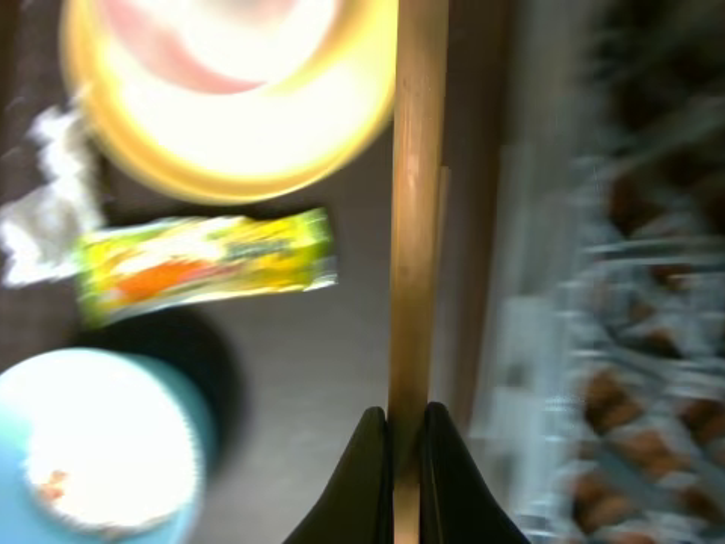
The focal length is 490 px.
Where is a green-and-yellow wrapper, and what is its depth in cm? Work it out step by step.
Position in the image: (166, 263)
Endpoints: (81, 280), (331, 239)
Apparent span = sqrt((331 - 81)^2 + (280 - 239)^2) = 253 px
Actual span ≈ 13.9 cm
Depth = focal length * actual span / apparent span = 490 * 13.9 / 253 = 26.9 cm
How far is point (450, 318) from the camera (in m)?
0.272
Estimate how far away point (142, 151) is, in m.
0.267
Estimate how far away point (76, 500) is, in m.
0.268
